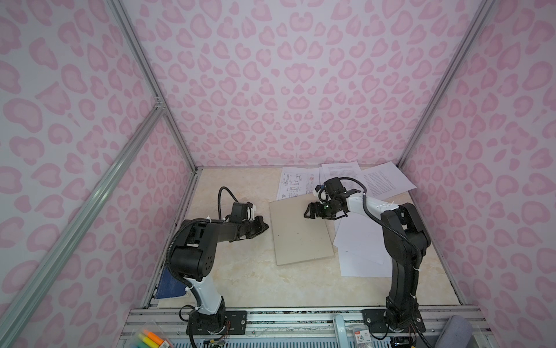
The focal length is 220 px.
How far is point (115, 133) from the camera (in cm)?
73.0
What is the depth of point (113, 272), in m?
0.716
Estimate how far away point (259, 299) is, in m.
0.808
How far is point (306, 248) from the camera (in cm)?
92.0
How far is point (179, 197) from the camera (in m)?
1.142
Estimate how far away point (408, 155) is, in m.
1.189
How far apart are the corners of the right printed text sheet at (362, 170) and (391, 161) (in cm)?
19.3
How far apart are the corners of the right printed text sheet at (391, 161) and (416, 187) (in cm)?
20.3
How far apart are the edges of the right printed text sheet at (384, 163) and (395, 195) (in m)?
0.216
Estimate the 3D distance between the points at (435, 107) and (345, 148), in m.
0.430
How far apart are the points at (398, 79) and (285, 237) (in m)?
0.819
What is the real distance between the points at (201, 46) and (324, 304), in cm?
105.7
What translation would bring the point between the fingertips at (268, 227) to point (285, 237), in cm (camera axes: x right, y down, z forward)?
7.8, 3.4, -5.7
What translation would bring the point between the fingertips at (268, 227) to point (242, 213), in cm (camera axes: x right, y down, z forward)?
-8.3, -8.5, -16.2
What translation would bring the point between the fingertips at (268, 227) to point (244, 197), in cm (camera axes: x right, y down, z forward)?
-12.8, -13.2, 11.7
